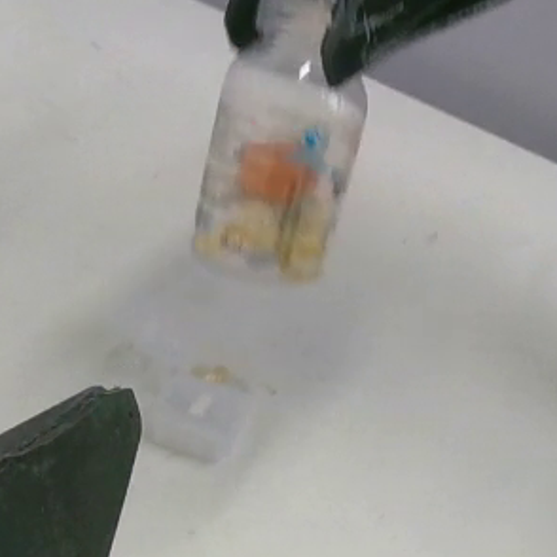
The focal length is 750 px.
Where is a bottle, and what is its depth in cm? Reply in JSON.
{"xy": [285, 135], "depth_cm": 24.3}
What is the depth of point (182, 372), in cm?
38.2
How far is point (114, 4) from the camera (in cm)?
68.6
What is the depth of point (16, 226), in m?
0.431
